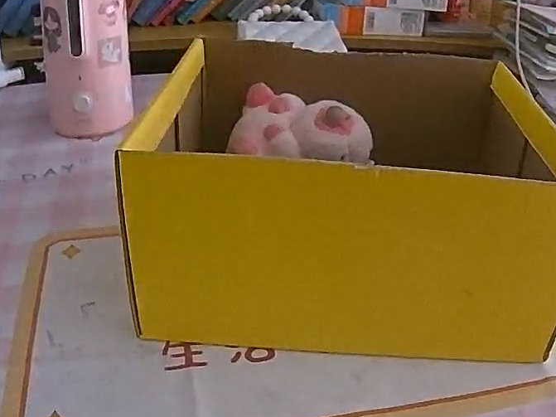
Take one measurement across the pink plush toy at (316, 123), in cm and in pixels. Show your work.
Actual size ~ 9.2 cm
Endpoints: (240, 117), (368, 128)
Size in the image = sqrt((368 - 240)**2 + (128 - 117)**2) = 128 px
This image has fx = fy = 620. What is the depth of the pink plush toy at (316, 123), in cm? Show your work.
Distance from the camera = focal length * actual size / size in the image = 620 * 9.2 / 128 = 44.6 cm
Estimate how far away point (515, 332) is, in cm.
32.9
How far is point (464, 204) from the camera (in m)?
0.28
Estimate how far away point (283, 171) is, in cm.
27.8
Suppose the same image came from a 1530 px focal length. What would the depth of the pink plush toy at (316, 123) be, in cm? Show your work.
Distance from the camera = focal length * actual size / size in the image = 1530 * 9.2 / 128 = 110.0 cm
